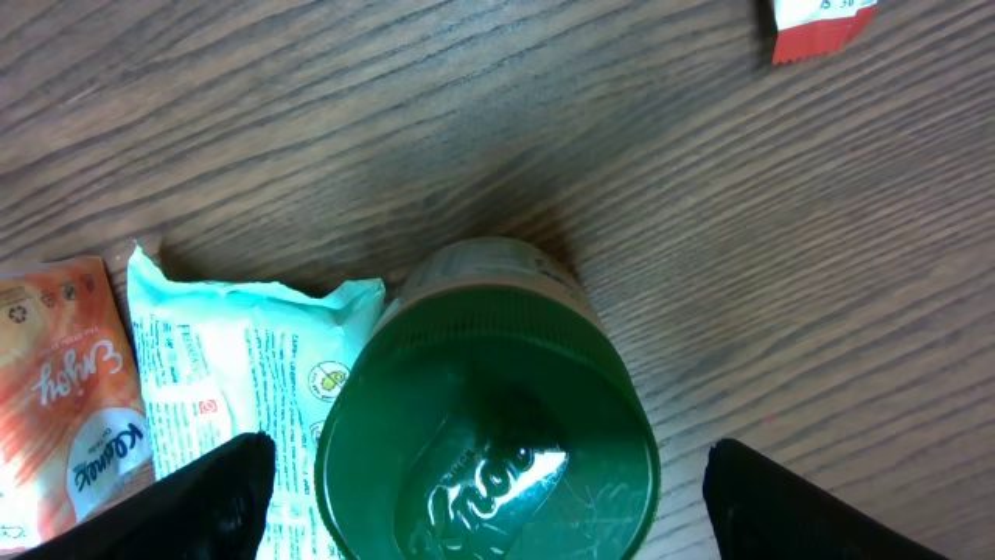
If a sensor reports each object's distance from the lens in meters, which reading would be lower, the green cup or the orange packet @ 73,441?
Answer:
The green cup.
After a vertical flip of this frame, where would the orange packet @ 73,441 appear: right or left?
Answer:
Left.
Explaining to a person looking back at the camera: is the orange packet @ 73,441 on their right or left relative to the green cup?
Answer:
Right.
A time-of-flight sensor at the camera times light round trips. Which gives the shorter round trip: the orange packet @ 73,441 or the green cup?
Answer:
The green cup.
